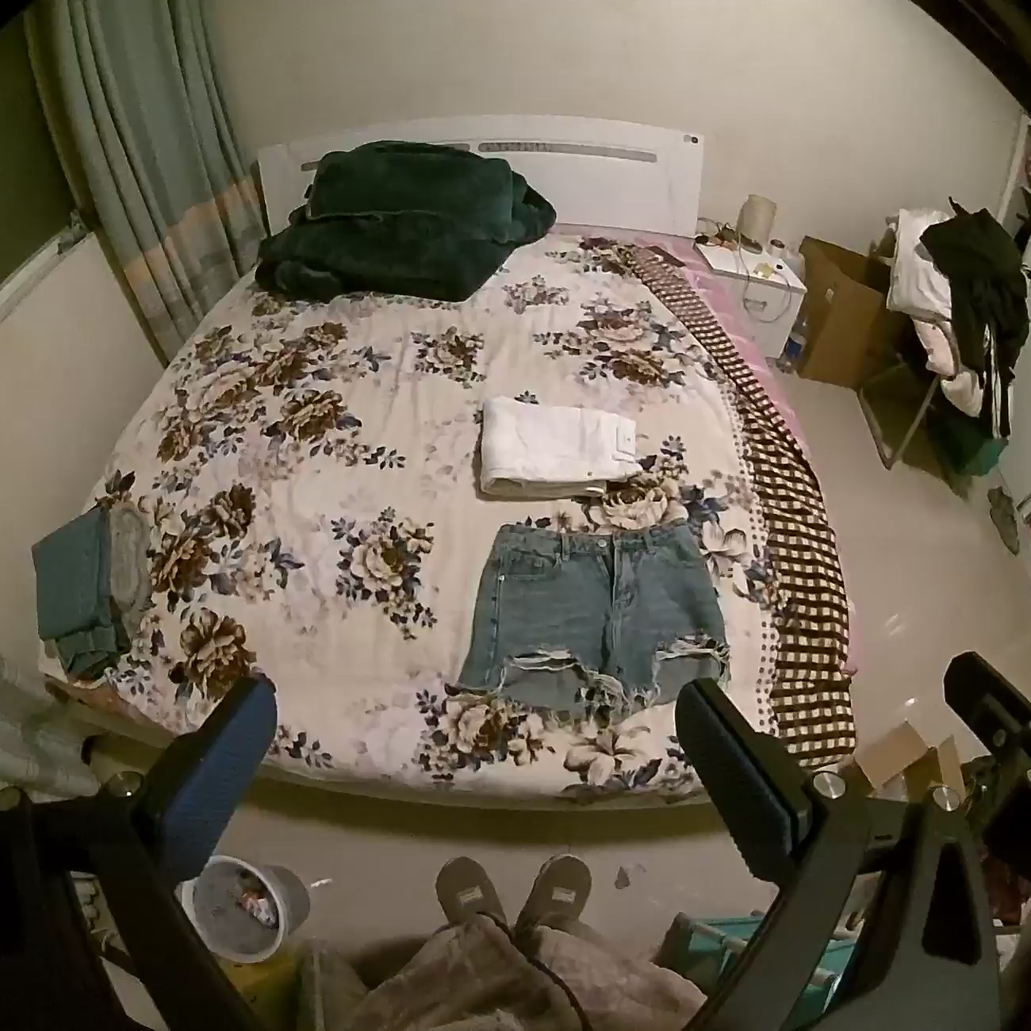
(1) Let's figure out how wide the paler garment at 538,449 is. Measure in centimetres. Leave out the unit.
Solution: 34.1
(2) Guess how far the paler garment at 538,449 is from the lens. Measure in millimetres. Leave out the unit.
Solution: 1033
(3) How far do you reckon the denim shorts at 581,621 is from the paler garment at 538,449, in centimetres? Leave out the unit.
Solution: 38.6
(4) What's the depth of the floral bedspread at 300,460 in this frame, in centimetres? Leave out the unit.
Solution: 111.1
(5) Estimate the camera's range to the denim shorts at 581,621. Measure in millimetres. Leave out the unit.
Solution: 868
